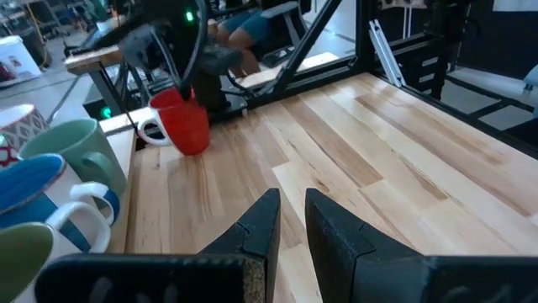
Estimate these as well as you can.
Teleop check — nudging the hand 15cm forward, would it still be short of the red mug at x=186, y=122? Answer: Yes.
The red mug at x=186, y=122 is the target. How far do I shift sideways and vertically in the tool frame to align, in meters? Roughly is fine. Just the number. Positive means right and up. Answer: [-0.15, -0.05]
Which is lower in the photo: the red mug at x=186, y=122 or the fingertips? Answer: The fingertips.
